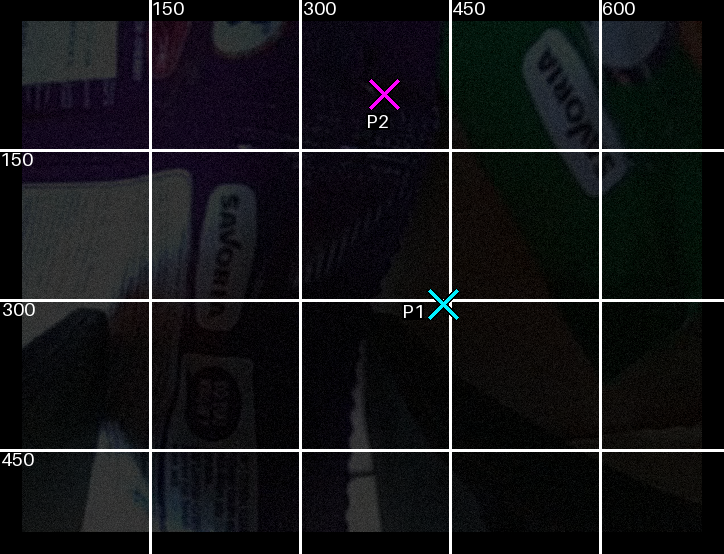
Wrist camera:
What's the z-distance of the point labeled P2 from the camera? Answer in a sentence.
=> The point labeled P2 appears at a camera distance of 12.9 cm.
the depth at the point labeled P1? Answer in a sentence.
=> Relative to the camera, the point labeled P1 sits at a depth of 14.3 cm.
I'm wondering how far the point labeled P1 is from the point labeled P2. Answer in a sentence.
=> The point labeled P1 lies at a distance from the point labeled P2 of about 3.6 cm.
